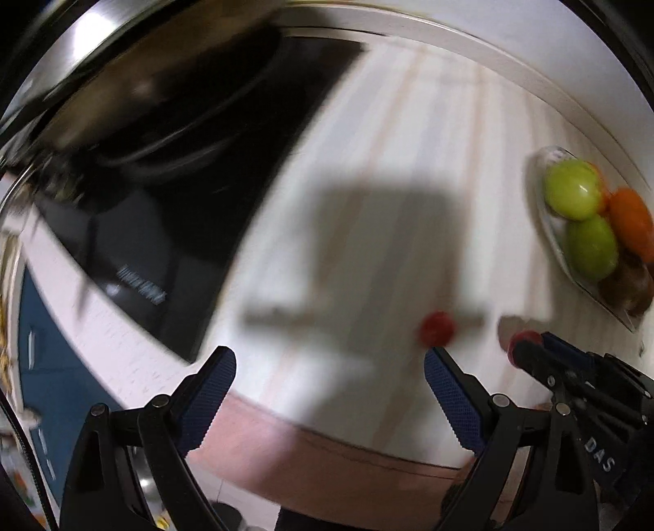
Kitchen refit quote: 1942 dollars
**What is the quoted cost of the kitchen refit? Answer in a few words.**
1942 dollars

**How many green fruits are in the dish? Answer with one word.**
Two

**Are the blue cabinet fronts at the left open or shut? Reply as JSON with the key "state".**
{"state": "shut"}

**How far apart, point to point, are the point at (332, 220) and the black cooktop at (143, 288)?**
Close to 7.1 in.

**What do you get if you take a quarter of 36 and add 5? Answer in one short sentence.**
You get 14.

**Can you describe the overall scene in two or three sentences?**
A robot gripper with two black jaws reaches over a kitchen counter covered with a pale striped cloth. A black cooktop with cookware is on the left, and a dish of fruit is on the right. Another black robot arm comes in from the right, and small red objects are nearby.

